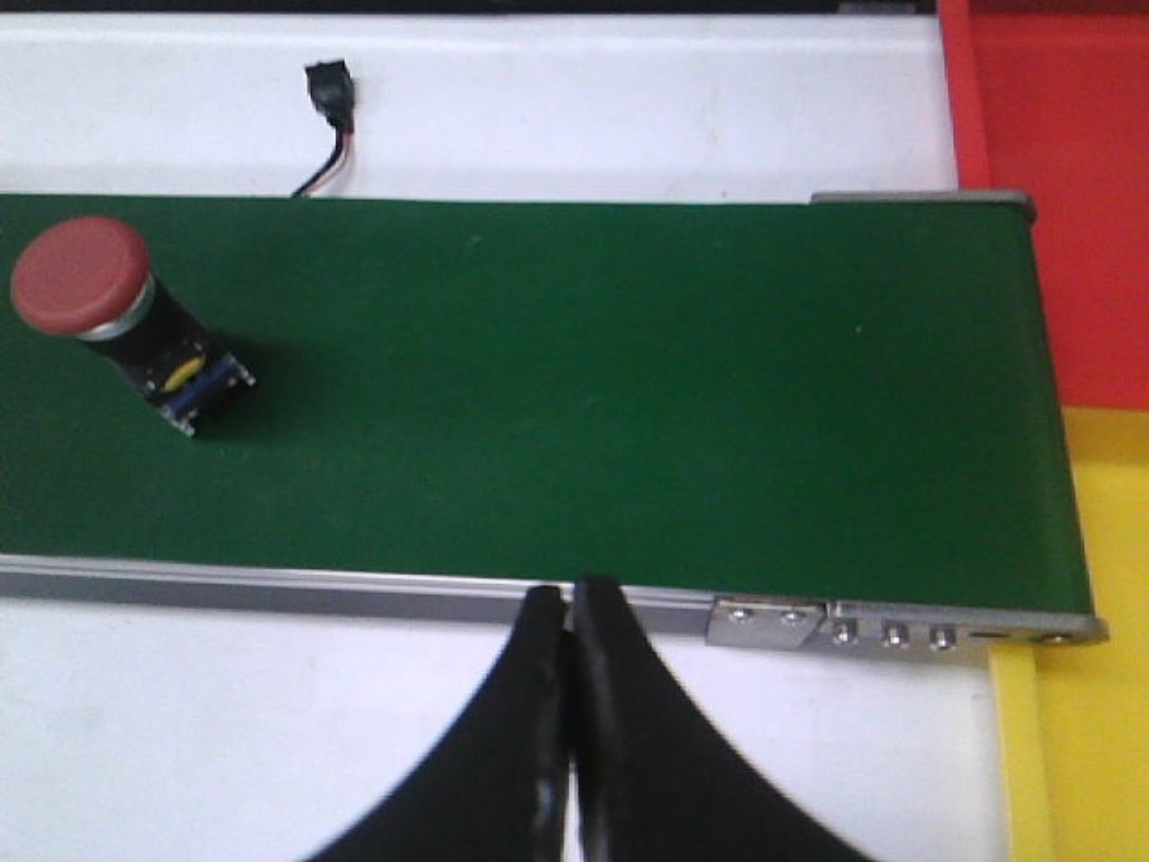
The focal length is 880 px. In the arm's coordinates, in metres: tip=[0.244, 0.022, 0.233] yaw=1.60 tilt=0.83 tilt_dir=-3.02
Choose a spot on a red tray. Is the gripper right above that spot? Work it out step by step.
Red tray: pixel (1047, 76)
Going straight down, the gripper lands at: (648, 766)
Offset right in the picture: about 0.207 m
Offset up in the picture: about 0.311 m
Picture right, in the arm's axes = (cos(yaw), sin(yaw)) = (cos(1.60), sin(1.60)) = (-0.029, 1.000)
Picture up, in the arm's axes = (-sin(yaw), cos(yaw)) = (-1.000, -0.029)
Move = offset right * picture right + offset up * picture up = 0.207 * (-0.029, 1.000) + 0.311 * (-1.000, -0.029) = (-0.317, 0.198) m
Goal = tip + move = (0.244, 0.022) + (-0.317, 0.198) = (-0.073, 0.220) m
Distance to move = sqrt((-0.317)^2 + 0.198^2) = 0.374 m
Lined up (within 0.02 m)? 0.374 >= 0.02, so no
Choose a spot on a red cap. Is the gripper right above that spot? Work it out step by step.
Red cap: pixel (81, 273)
Going straight down, the gripper lands at: (648, 766)
Offset right in the picture: about -0.144 m
Offset up in the picture: about 0.124 m
Picture right, in the arm's axes = (cos(yaw), sin(yaw)) = (cos(1.60), sin(1.60)) = (-0.029, 1.000)
Picture up, in the arm's axes = (-sin(yaw), cos(yaw)) = (-1.000, -0.029)
Move = offset right * picture right + offset up * picture up = -0.144 * (-0.029, 1.000) + 0.124 * (-1.000, -0.029) = (-0.120, -0.148) m
Goal = tip + move = (0.244, 0.022) + (-0.120, -0.148) = (0.124, -0.126) m
Distance to move = sqrt((-0.120)^2 + (-0.148)^2) = 0.191 m
Lined up (within 0.02 m)? 0.191 >= 0.02, so no
